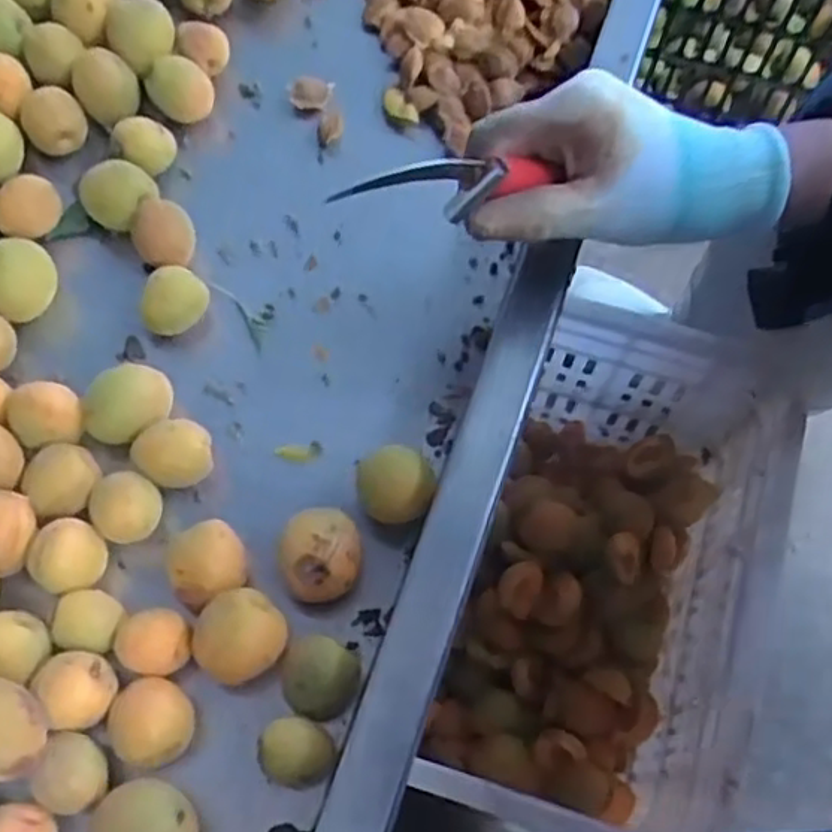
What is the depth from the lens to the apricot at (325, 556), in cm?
43.7
